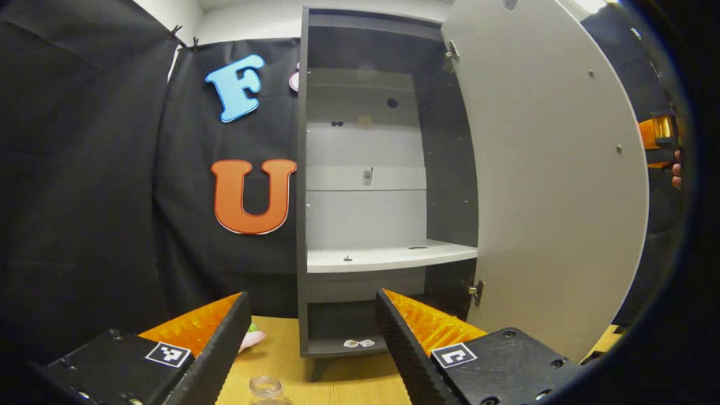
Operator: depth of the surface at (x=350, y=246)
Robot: Somewhere near 649 millimeters.
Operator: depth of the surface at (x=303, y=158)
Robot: Somewhere near 390 millimeters.
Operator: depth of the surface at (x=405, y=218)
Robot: Somewhere near 709 millimeters.
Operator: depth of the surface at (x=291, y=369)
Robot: Somewhere near 460 millimeters.
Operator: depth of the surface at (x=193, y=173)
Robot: Somewhere near 760 millimeters.
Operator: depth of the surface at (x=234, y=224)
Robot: Somewhere near 772 millimeters.
